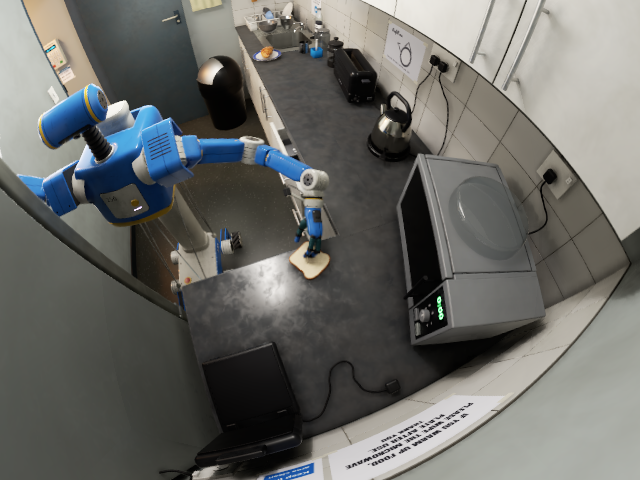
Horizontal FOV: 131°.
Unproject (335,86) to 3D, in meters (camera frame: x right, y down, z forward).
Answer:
(0.089, -0.885, 1.442)

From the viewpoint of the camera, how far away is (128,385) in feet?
1.52

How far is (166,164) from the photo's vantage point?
2.259ft

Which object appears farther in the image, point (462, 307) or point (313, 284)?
point (313, 284)

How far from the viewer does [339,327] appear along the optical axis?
2.705 feet

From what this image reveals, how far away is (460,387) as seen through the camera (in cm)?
53.5

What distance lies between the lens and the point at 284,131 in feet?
4.46

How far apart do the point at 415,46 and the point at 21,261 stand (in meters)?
1.46

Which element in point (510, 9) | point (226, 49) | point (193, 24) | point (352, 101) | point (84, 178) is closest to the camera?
point (510, 9)

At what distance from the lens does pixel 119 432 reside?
35.2 centimetres

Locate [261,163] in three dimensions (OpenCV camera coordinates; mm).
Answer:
(-212, -278, 973)

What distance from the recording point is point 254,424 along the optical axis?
2.112 ft

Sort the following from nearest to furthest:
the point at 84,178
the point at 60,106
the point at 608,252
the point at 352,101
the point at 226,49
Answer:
the point at 60,106, the point at 608,252, the point at 84,178, the point at 352,101, the point at 226,49

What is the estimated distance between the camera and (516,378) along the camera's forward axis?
0.37m

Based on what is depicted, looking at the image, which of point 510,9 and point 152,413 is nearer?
point 510,9

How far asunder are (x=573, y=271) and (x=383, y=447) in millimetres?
782

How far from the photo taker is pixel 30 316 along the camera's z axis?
257 millimetres

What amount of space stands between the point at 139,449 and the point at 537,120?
1030 mm

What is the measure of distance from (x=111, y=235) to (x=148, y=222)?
46.4 centimetres

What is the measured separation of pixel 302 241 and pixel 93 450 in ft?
5.81

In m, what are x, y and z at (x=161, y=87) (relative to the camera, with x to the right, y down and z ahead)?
(-1.568, -1.509, 2.165)

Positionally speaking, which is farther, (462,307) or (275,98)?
(275,98)

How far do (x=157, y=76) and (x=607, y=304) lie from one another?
324.3cm
